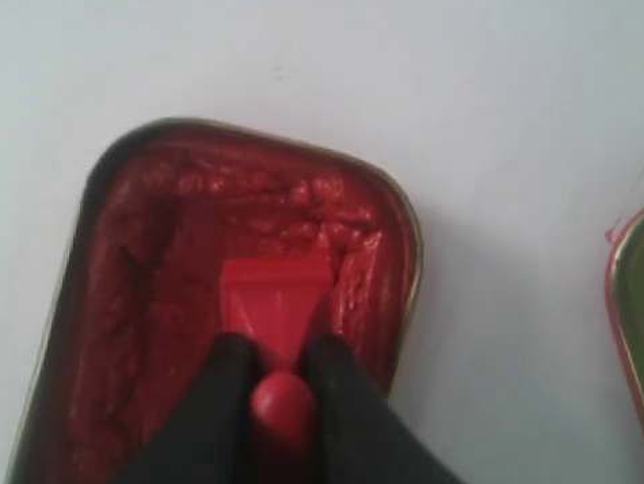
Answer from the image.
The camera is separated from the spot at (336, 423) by 9.0 centimeters.
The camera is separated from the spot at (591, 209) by 19.4 centimeters.
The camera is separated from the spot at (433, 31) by 19.5 centimeters.
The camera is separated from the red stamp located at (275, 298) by 11.6 centimeters.
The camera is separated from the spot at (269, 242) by 16.8 centimeters.
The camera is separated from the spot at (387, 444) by 8.4 centimeters.
